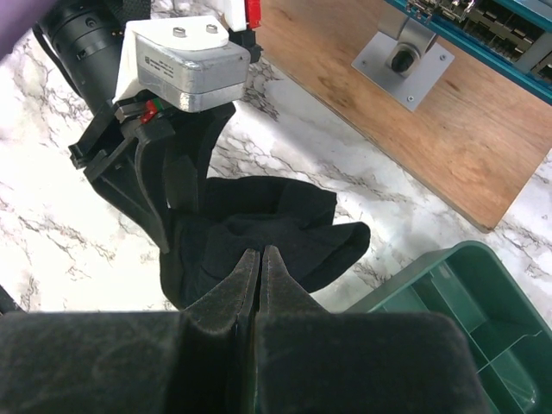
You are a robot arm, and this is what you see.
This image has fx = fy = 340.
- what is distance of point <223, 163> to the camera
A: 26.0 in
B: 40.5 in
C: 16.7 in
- C
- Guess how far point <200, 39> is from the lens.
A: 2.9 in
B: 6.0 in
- B
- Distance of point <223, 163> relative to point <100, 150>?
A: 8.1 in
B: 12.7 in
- A
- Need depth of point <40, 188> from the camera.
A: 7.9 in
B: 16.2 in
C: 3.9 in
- B
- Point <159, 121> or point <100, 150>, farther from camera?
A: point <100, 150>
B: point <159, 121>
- A
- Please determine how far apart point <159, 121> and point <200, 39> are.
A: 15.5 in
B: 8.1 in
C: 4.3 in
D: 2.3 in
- D
